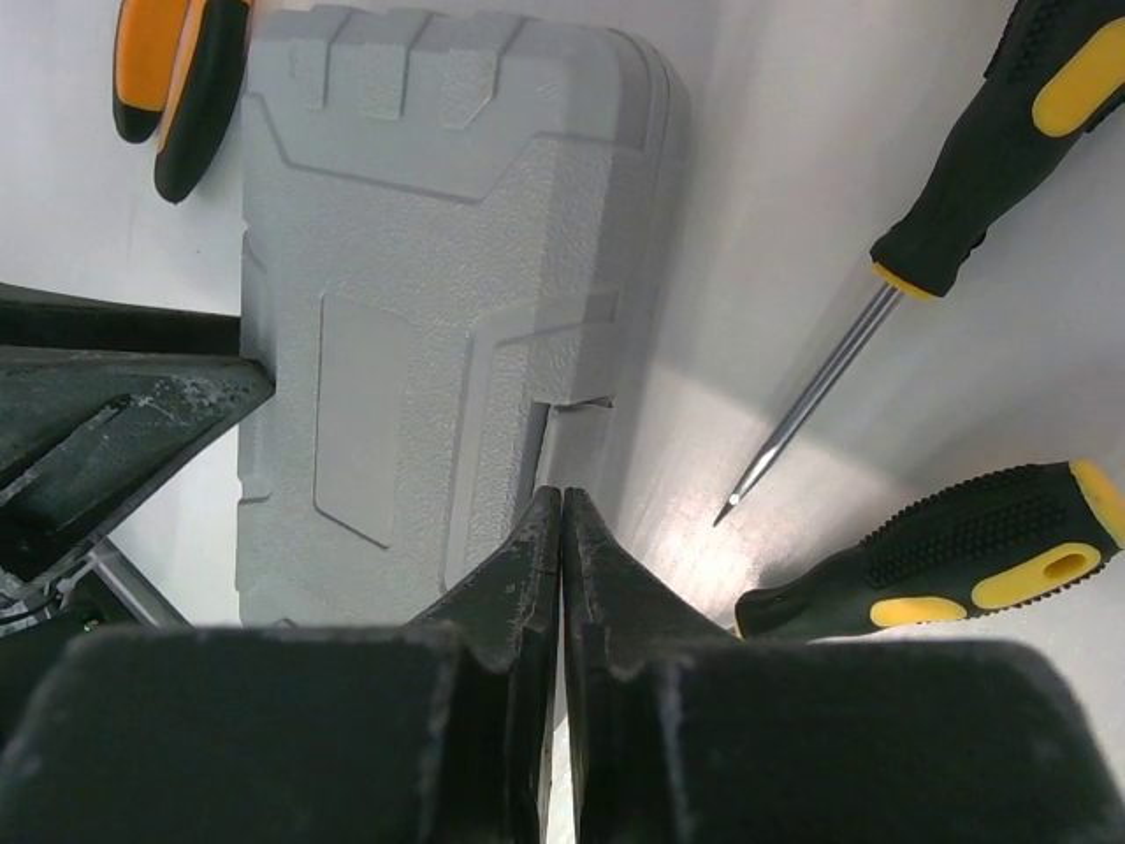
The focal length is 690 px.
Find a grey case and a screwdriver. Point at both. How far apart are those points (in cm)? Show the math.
Grey case: at (459, 203), depth ~ 15.0 cm
Screwdriver: at (1009, 537), depth ~ 12.9 cm
Offset across the image ~ 12.8 cm
Depth offset = 15.0 - 12.9 = 2.1 cm
Total distance = sqrt(offset across the image**2 + depth offset**2) = sqrt(12.8**2 + 2.1**2) = 13.0 cm
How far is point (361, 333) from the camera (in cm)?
17.4
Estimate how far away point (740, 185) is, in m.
0.164
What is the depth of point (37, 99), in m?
0.331
